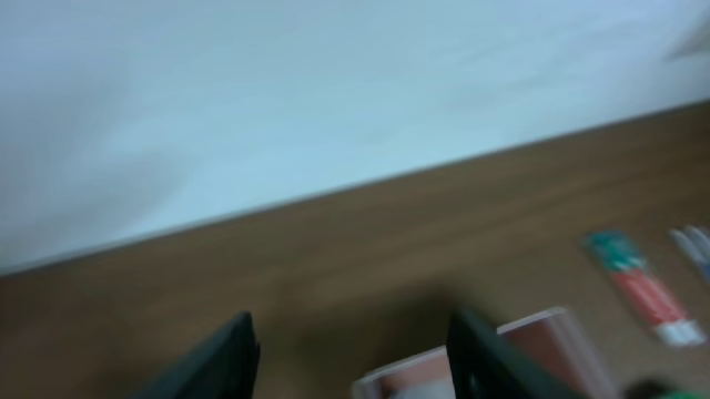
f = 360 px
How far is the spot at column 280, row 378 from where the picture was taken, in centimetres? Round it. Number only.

38

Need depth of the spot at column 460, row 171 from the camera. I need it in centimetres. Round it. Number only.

52

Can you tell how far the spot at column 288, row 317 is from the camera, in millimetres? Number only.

412

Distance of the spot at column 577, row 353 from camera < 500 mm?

yes

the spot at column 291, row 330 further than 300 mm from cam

yes

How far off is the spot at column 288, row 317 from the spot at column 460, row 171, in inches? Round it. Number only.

12

